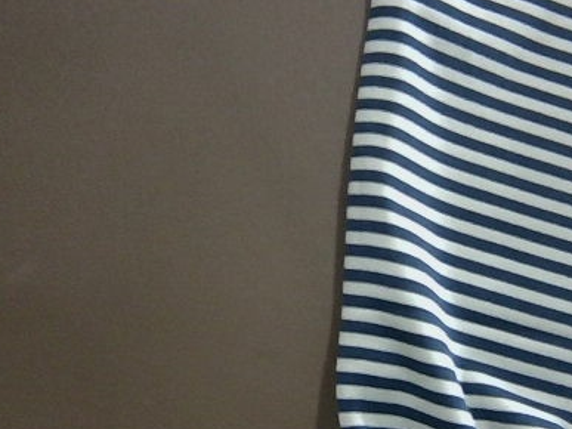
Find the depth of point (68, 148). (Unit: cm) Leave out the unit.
17.9

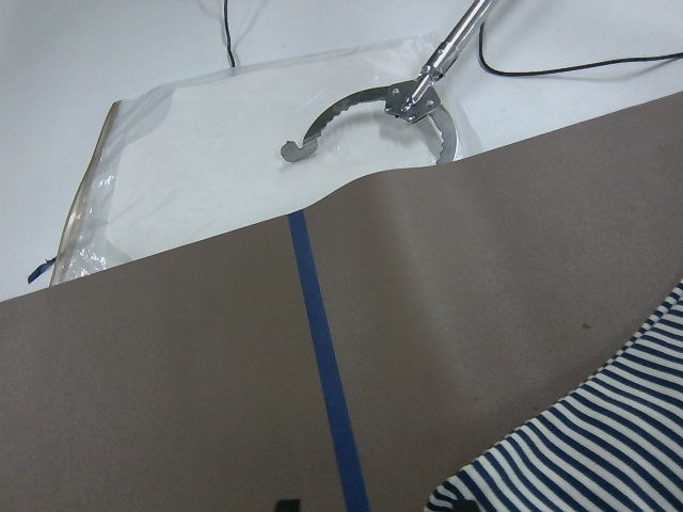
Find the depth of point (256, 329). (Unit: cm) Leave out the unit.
26.7

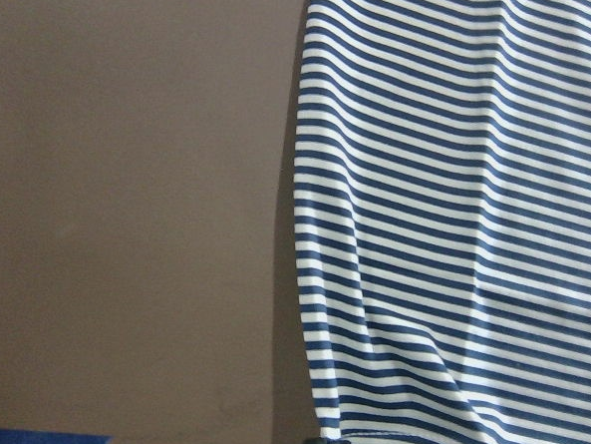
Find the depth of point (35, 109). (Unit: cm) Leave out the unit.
17.7

